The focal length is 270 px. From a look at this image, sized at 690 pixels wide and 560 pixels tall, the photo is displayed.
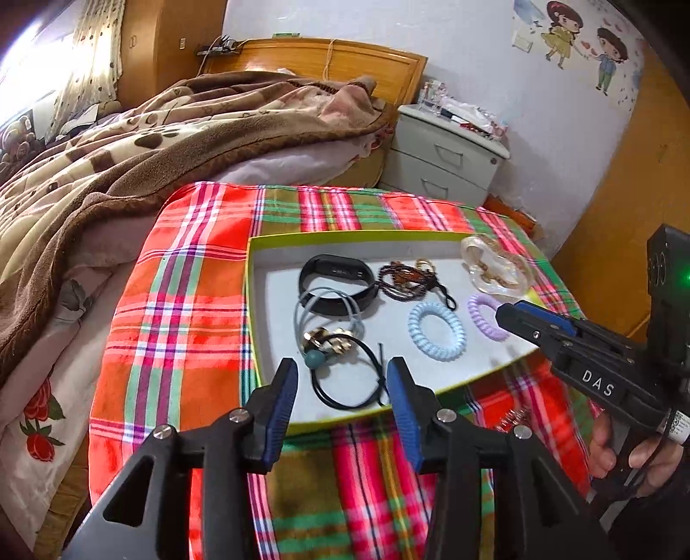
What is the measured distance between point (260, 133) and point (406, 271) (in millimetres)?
435

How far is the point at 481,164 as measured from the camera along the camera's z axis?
713 mm

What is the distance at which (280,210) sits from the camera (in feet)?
0.91

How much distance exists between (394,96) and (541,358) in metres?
1.21

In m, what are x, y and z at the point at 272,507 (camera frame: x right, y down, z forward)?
(-0.038, 0.119, 0.111)

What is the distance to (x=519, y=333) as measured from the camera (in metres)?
0.15

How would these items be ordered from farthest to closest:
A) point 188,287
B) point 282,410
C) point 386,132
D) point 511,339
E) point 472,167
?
1. point 386,132
2. point 472,167
3. point 511,339
4. point 188,287
5. point 282,410

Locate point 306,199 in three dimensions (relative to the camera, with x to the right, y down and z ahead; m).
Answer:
(-0.042, -0.119, 0.310)

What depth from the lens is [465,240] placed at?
260 mm

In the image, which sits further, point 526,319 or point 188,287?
point 188,287

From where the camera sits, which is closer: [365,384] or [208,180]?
[365,384]

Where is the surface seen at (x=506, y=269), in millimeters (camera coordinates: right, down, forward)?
(168, -27, 232)

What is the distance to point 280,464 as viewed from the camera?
129mm

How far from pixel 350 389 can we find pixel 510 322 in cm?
12.1

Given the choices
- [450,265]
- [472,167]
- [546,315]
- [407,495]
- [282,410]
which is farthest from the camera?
[472,167]

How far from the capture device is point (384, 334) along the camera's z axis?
20.3 centimetres

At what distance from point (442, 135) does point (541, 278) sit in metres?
0.64

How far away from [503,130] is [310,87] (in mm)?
808

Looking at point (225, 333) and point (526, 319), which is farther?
point (225, 333)

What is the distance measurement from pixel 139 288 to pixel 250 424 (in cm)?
18.7

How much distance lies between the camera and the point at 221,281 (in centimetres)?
20.6

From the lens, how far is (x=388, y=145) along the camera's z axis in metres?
0.82

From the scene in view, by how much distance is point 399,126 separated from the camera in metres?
0.74
